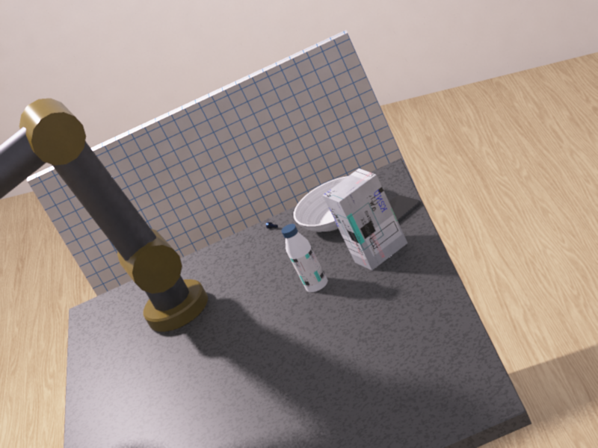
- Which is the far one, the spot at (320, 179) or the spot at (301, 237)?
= spot at (320, 179)
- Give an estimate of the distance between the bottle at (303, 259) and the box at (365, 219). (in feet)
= 0.5
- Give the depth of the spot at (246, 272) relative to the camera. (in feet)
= 9.2
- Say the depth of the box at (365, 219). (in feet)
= 8.4
